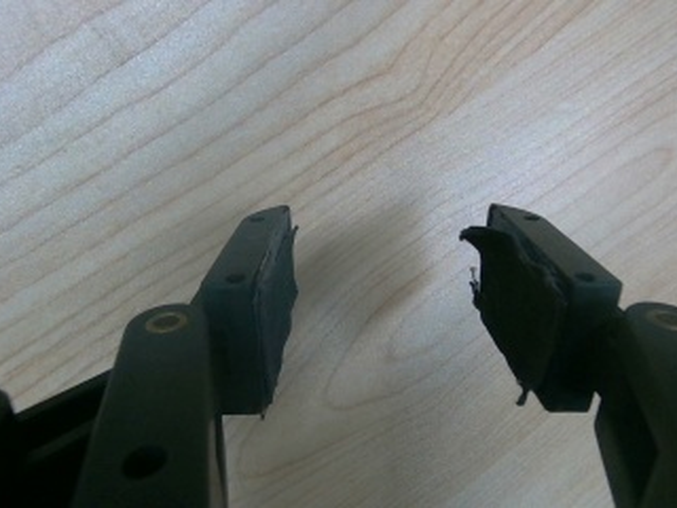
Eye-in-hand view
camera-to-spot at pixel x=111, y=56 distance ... 11.3 cm
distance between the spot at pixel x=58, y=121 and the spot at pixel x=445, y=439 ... 13.2 cm
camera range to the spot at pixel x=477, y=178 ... 12.7 cm
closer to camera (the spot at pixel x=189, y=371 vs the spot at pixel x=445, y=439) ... The spot at pixel x=189, y=371
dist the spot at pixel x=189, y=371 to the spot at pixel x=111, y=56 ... 8.7 cm
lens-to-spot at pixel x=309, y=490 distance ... 12.8 cm
